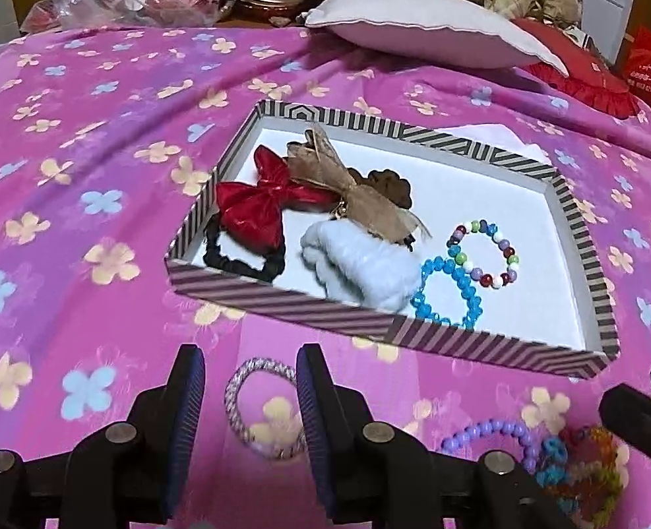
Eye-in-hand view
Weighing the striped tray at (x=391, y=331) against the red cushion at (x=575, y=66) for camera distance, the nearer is the striped tray.
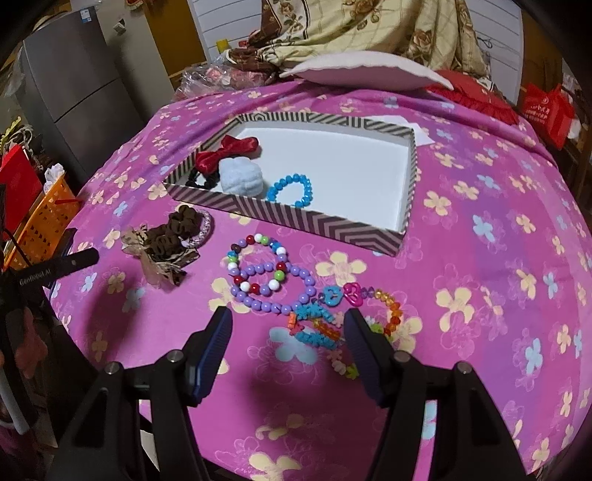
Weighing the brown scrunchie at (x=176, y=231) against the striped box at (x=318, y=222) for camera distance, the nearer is the striped box.
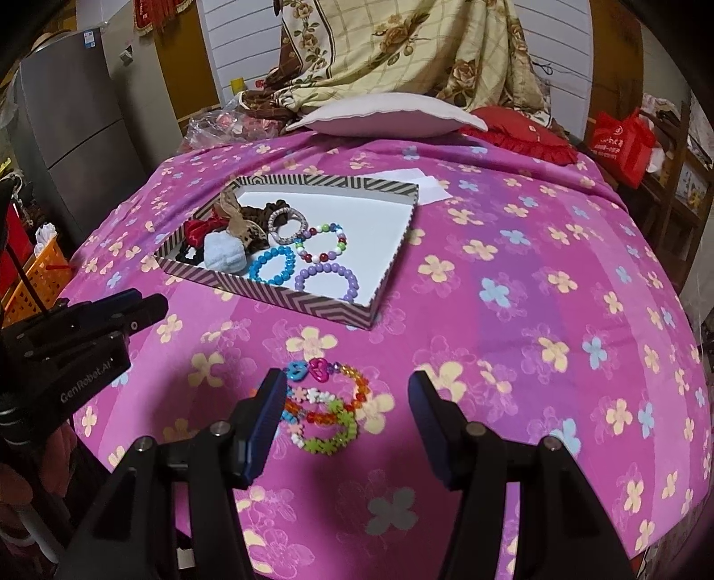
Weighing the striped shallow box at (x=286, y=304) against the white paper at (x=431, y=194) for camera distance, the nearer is the striped shallow box.
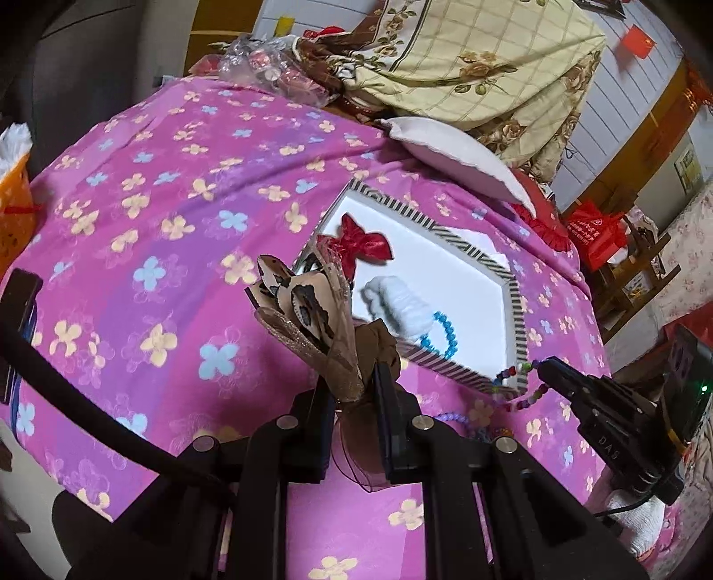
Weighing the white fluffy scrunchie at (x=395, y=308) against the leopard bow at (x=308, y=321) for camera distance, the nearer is the leopard bow.
